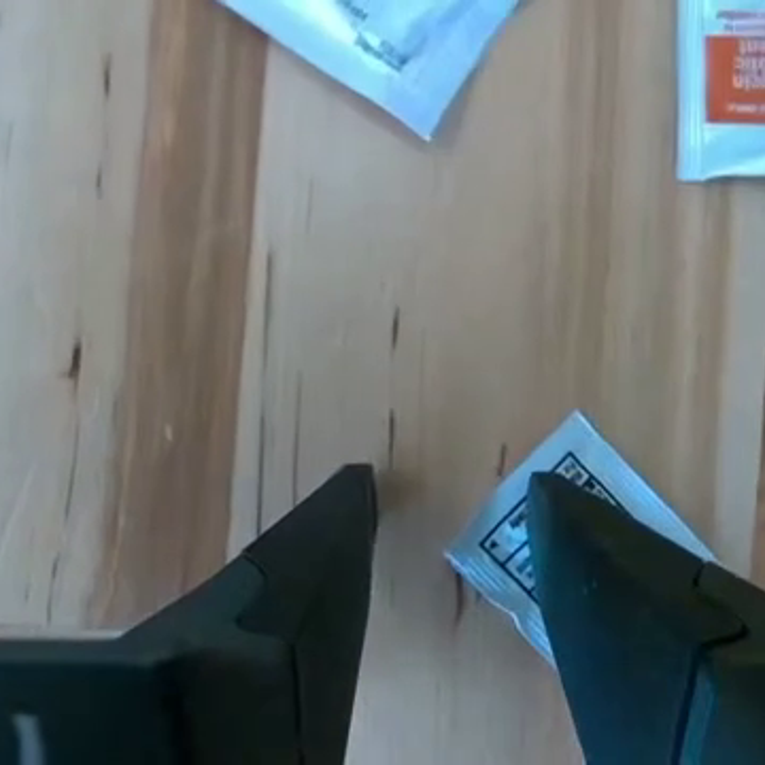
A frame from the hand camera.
If I want the fingers aimed exactly at the flat packet @ (x=506, y=536), how do I shift them without going forward? (in inches) Answer: 0.3 to the right, then 0.3 down
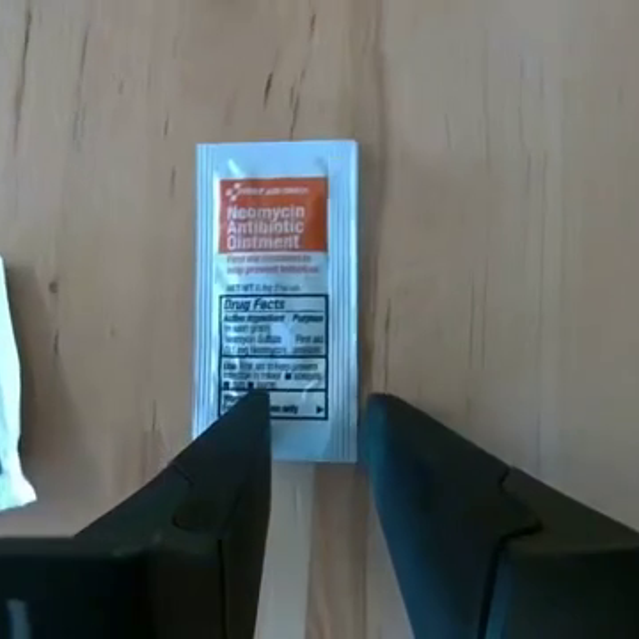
If I want the fingers aimed exactly at the orange label @ (x=274, y=215), how do I shift them without going forward? (in inches) Answer: 0.4 to the left, then 1.4 up
